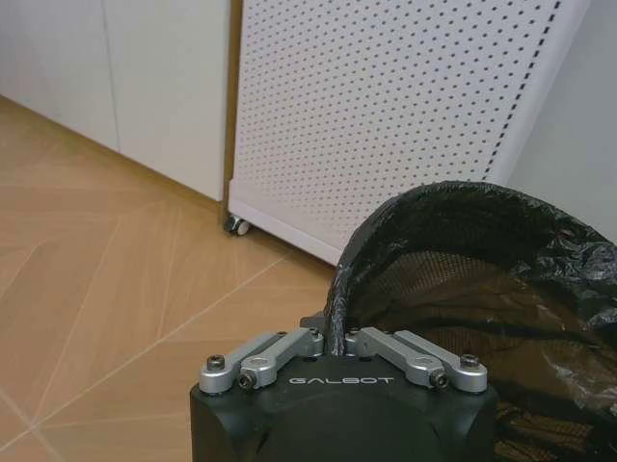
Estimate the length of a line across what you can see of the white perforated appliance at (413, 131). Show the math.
Physical size: about 56.7 cm
Edges: (236, 131), (529, 131)
Size in the image = 529 - 236 = 293 px
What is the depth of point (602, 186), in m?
0.918
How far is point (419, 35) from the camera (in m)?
0.570
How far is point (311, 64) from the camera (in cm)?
68.7
